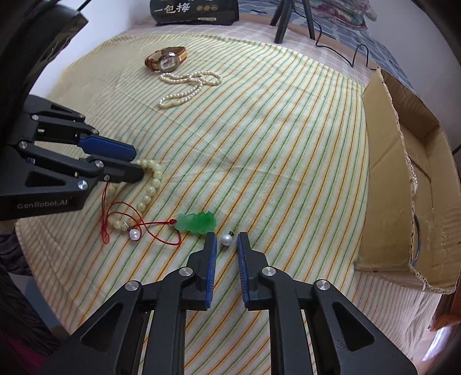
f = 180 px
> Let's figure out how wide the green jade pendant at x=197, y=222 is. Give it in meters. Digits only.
0.015
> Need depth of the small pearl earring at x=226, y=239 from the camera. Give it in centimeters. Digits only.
11.9
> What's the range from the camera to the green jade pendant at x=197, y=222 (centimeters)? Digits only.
12.5
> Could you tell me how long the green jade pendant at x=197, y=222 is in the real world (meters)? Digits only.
0.031
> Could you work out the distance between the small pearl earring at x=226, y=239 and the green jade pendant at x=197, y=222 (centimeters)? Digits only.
2.4
